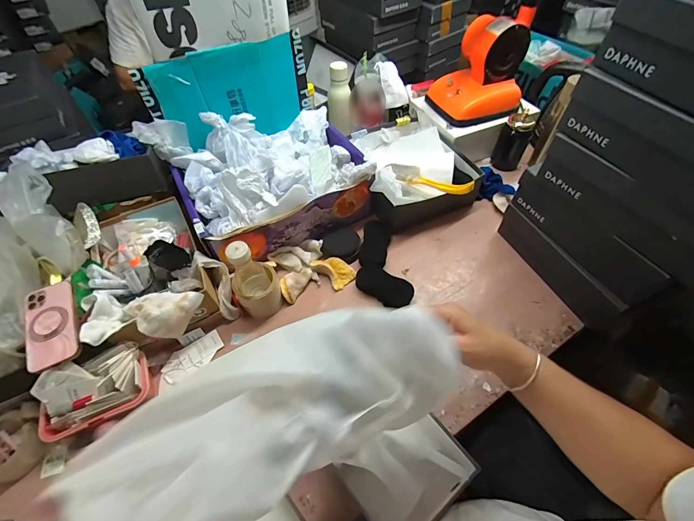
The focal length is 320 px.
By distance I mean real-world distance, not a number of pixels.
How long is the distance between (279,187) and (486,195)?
530 mm

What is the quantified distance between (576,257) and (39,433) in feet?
3.197

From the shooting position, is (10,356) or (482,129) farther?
(482,129)

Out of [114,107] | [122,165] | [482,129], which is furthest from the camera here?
[114,107]

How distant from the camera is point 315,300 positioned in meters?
0.691

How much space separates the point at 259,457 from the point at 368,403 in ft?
0.308

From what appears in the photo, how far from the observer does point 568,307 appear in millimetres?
656

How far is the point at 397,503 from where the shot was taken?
0.432 m

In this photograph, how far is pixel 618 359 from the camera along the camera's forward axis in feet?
3.025

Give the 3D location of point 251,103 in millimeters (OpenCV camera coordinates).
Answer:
(-218, -360, 730)

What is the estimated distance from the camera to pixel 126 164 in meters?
0.681

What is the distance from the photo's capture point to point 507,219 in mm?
734

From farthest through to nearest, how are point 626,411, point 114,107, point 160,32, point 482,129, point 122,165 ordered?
point 114,107
point 482,129
point 122,165
point 160,32
point 626,411

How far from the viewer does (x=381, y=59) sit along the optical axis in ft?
2.755

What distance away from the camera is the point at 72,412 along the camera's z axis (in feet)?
1.642

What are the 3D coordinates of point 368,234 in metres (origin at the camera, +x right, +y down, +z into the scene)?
(0.049, -0.060, 0.744)

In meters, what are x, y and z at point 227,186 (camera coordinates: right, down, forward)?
(-0.236, -0.146, 0.629)

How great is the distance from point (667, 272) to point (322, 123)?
728 millimetres

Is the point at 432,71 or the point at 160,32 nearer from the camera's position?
the point at 160,32

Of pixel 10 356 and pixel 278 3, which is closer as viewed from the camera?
pixel 10 356

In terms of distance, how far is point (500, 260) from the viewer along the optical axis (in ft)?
2.430

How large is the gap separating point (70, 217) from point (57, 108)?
1.019 ft

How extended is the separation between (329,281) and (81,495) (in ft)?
1.684
